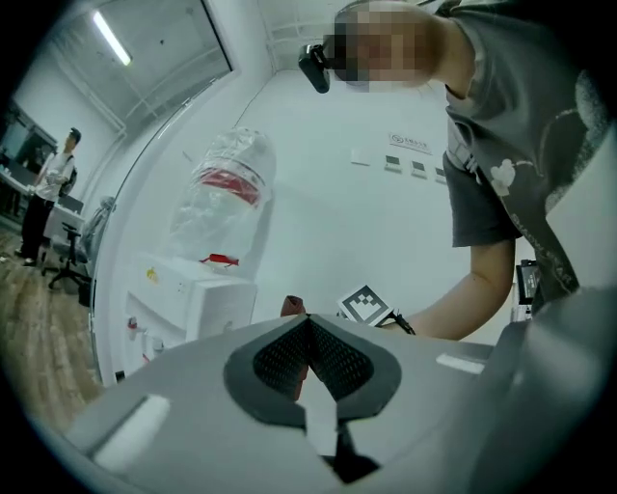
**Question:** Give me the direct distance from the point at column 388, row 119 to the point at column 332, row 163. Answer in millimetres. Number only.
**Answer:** 569

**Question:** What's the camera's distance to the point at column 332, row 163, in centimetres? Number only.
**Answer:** 59.9

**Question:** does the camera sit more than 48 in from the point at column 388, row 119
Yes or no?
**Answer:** no

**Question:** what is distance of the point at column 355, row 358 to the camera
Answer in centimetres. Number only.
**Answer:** 6.1

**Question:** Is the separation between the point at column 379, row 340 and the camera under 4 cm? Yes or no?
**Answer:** no

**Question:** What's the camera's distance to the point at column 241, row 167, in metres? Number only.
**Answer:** 0.359

